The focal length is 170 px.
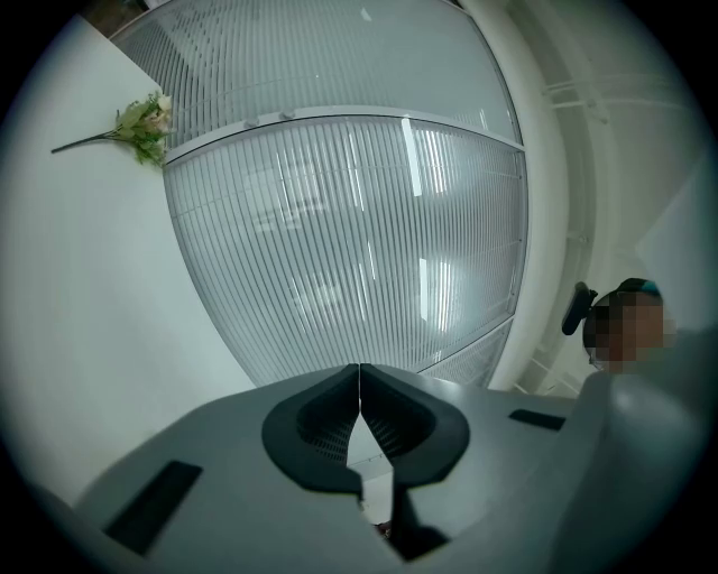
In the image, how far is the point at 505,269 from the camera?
2.506ft

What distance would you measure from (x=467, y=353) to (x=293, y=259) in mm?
1056

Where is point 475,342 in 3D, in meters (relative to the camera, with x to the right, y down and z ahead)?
(0.684, 0.346, 0.859)

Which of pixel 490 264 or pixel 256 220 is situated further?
pixel 490 264

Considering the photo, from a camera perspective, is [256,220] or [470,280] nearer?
[256,220]

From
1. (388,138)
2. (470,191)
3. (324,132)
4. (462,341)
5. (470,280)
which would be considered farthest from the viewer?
(462,341)

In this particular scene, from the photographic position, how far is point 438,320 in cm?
69.9

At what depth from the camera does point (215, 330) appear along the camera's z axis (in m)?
0.43

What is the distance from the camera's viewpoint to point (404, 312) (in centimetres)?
62.5

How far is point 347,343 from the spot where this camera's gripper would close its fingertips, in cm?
51.1

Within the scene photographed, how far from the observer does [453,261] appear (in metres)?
0.62

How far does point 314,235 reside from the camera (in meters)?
0.45

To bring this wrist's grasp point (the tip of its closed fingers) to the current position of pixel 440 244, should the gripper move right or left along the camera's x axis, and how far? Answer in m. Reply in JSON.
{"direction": "right", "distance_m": 0.288}

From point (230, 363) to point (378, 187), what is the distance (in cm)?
72.3

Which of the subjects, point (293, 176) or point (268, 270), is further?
point (268, 270)

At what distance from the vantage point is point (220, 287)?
0.41 metres

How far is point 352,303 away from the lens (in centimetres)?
54.6

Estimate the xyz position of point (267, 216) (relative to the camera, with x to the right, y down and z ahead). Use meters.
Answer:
(-0.239, -0.176, 0.394)

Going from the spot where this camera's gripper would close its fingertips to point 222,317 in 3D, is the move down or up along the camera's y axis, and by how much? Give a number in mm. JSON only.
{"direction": "down", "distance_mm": 50}

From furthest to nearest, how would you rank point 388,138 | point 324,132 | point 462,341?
point 462,341 → point 388,138 → point 324,132

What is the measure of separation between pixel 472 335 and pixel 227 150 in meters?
1.30

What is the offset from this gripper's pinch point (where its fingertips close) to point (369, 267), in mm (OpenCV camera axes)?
(24, -106, 413)

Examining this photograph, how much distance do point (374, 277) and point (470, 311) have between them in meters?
0.58

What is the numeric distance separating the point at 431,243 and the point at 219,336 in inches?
30.55

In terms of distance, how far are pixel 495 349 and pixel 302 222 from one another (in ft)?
4.77

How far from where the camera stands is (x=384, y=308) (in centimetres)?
59.1

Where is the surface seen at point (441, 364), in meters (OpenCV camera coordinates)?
(0.448, 0.442, 0.821)
